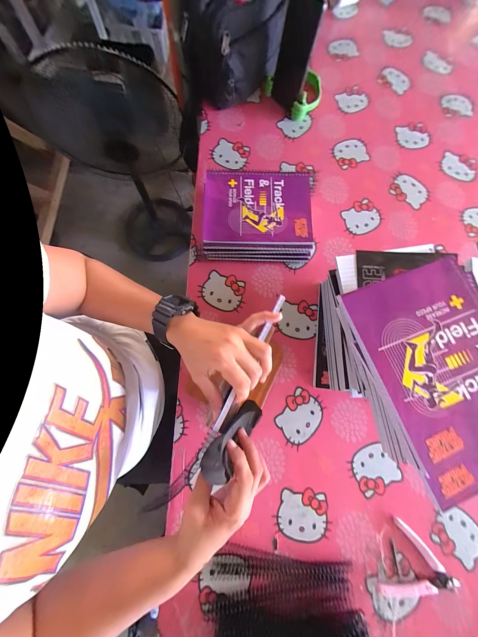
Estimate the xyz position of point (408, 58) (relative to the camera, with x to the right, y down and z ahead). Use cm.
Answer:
(43.1, -66.3, 57.1)

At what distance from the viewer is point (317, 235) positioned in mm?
460

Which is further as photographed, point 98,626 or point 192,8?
point 192,8

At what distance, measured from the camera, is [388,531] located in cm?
35.6

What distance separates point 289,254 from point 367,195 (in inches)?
9.26

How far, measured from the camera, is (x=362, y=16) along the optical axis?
1.905 feet

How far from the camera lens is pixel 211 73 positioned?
488 mm

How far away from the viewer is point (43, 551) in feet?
0.58

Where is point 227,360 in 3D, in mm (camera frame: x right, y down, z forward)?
(-12, 44, 235)

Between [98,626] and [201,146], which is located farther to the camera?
[201,146]

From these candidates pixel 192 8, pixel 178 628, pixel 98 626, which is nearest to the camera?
pixel 98 626

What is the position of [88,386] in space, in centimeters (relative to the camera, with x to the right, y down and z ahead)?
(-14.7, 6.6, 21.8)

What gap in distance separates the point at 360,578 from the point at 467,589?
6.41 inches

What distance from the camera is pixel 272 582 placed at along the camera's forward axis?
1.099 ft

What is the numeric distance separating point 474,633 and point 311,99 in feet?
3.25

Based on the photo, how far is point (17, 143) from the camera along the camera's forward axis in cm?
100.2

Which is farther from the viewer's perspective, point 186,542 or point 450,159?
point 450,159

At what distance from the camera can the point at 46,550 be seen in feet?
0.59

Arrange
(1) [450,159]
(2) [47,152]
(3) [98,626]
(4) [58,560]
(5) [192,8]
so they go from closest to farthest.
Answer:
(4) [58,560] → (3) [98,626] → (5) [192,8] → (1) [450,159] → (2) [47,152]

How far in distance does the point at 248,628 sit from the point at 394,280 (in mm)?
506

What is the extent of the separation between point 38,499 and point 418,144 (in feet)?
2.82

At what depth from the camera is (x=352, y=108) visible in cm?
53.3

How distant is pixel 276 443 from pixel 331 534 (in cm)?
15.6
